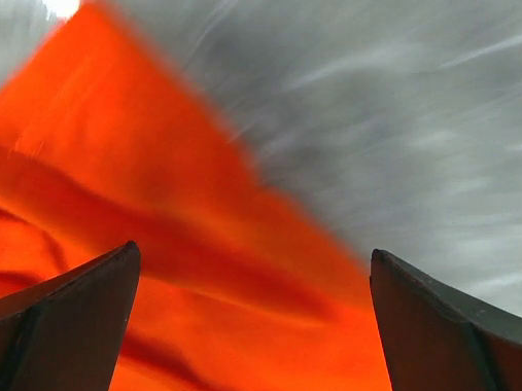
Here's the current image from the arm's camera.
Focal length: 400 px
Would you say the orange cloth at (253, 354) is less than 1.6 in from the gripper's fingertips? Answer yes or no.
No.
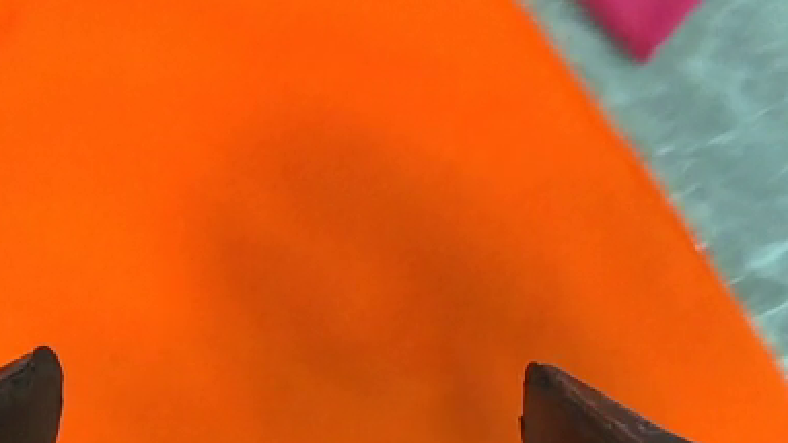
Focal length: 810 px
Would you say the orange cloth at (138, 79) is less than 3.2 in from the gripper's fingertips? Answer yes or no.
No.
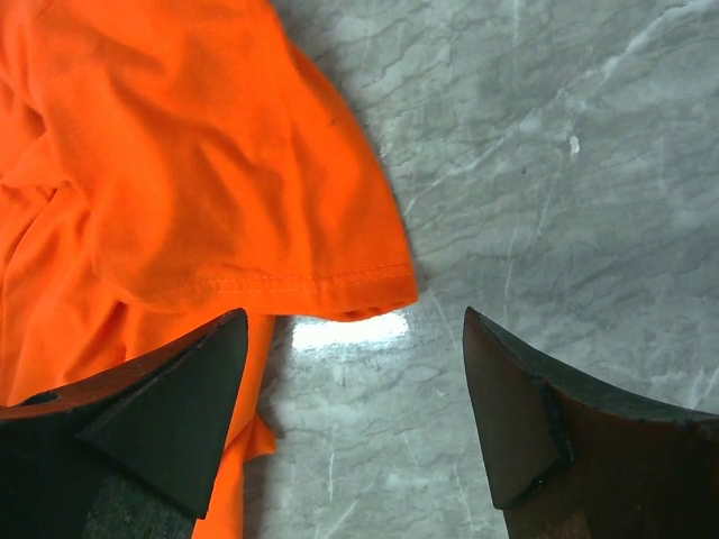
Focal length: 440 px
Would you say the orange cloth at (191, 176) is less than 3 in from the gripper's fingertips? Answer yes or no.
No.
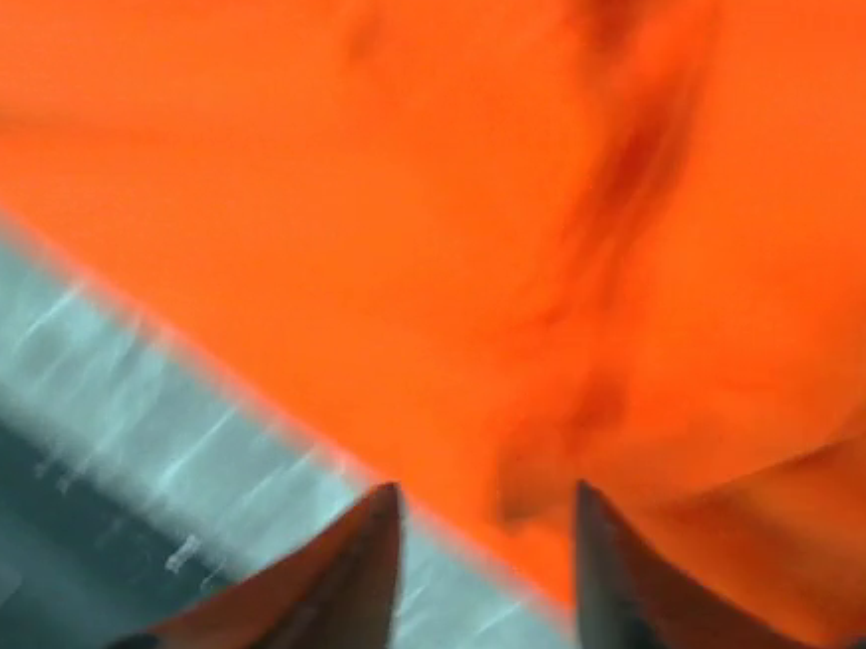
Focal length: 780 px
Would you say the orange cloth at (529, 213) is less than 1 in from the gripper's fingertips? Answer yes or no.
No.
